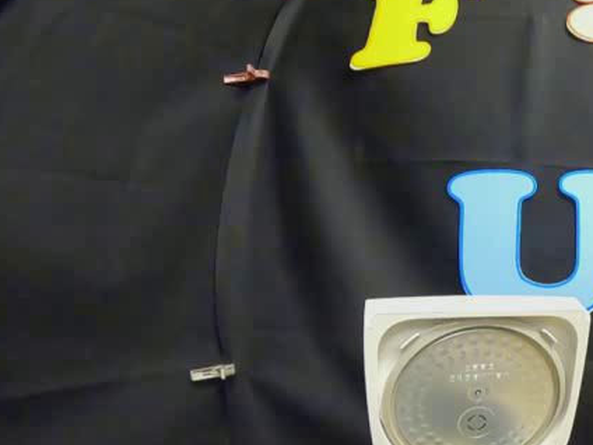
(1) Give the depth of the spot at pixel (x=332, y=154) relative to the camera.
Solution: 92.8 cm
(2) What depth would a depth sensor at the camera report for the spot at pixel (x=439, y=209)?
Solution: 78.2 cm
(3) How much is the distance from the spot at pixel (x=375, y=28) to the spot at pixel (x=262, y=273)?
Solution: 64.7 cm
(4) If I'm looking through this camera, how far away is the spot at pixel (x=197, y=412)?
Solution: 86.3 cm
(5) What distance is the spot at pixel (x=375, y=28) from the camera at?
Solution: 93.9 cm
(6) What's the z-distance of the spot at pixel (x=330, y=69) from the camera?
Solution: 97.9 cm
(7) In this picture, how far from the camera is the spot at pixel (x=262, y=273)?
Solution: 96.6 cm
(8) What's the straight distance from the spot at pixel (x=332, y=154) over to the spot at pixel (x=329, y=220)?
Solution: 15.6 cm
